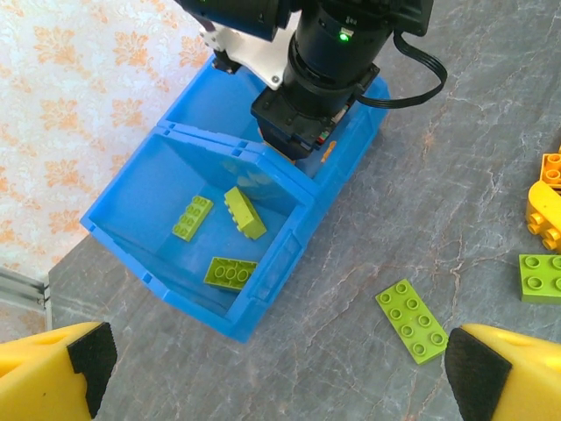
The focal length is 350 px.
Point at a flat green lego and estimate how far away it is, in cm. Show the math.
Pixel: (412, 320)
Edges: (390, 286), (436, 355)
Apparent span = √((436 - 390)² + (355 - 286)²) = 83 px
True span ≈ 6.4 cm
Distance from the camera = focal length × true span / apparent span = 350 × 6.4 / 83 = 27.0 cm
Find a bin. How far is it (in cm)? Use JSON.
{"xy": [289, 254], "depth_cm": 33.8}
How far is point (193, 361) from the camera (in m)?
0.371
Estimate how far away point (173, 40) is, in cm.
52.0
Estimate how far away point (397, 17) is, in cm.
19.0
